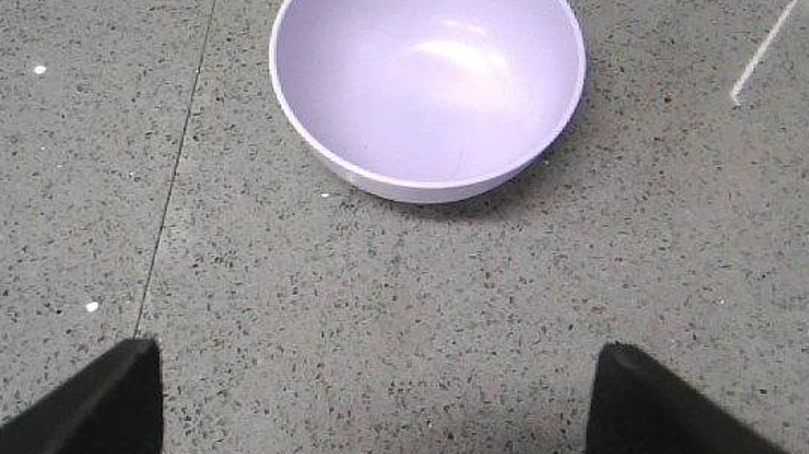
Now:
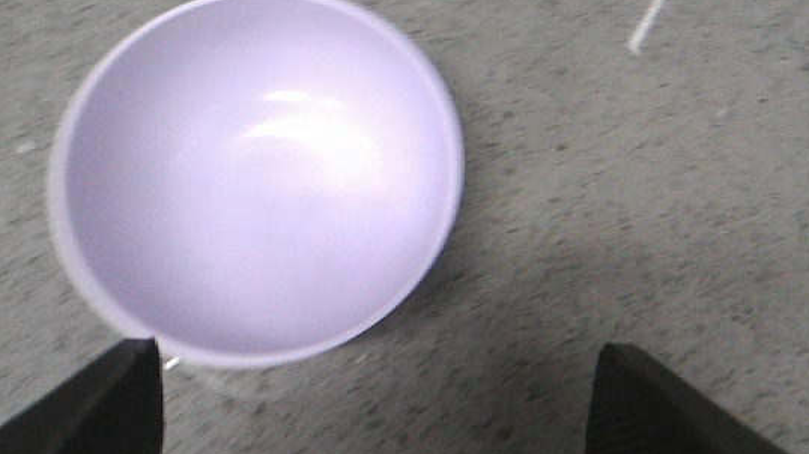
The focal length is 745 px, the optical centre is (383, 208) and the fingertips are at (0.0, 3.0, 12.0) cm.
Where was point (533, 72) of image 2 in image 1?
[645, 40]
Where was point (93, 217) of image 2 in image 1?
[293, 79]
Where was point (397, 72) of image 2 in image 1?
[550, 16]
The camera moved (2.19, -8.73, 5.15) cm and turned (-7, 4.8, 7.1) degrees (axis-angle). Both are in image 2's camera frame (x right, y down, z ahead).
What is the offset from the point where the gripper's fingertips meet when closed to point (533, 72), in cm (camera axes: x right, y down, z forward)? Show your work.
In image 1: (645, 40)
Lens distortion: small
Without the rotation = (645, 40) rotated by (7, -4.8, -7.1) degrees = (557, -81)
Shift in y = -81 - 72 = -153 px
Pixels from centre = -81 - 208 = -289 px
Depth = (focal length * move down - pixels from centre * move ahead) / shift = (745 * (-8.73) - (-289) * 5.15) / (-153) = (-6503.85 - (-1488.35)) / (-153) = -5015.5 / (-153) = 32.8 cm
Right of the camera = (x - centre x) * depth / focal length = (533 - 383) * 32.8 / 745 = 6.6 cm
Down from the camera = (y - centre y) * depth / focal length = (72 - 208) * 32.8 / 745 = -6.0 cm
From the fingertips = (right, down, depth) - fingertips = (6.6, -6.0, 32.8) - (0.0, 3.0, 12.0) = (6.6, -9.0, 20.8) cm
Between the fingers? no
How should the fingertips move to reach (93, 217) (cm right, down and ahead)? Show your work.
In image 1: (293, 79)
Lens distortion: small
Without the rotation = (293, 79) rotated by (7, -4.8, -7.1) degrees = (204, -3)
Shift in y = -3 - 217 = -220 px
Pixels from centre = -3 - 208 = -211 px
Depth = (focal length * move down - pixels from centre * move ahead) / shift = (745 * (-8.73) - (-211) * 5.15) / (-220) = (-6503.85 - (-1086.65)) / (-220) = -5417.2 / (-220) = 24.6 cm
Right of the camera = (x - centre x) * depth / focal length = (93 - 383) * 24.6 / 745 = -9.6 cm
Down from the camera = (y - centre y) * depth / focal length = (217 - 208) * 24.6 / 745 = 0.3 cm
From the fingertips = (right, down, depth) - fingertips = (-9.6, 0.3, 24.6) - (0.0, 3.0, 12.0) = (-9.6, -2.7, 12.6) cm
Between the fingers? no
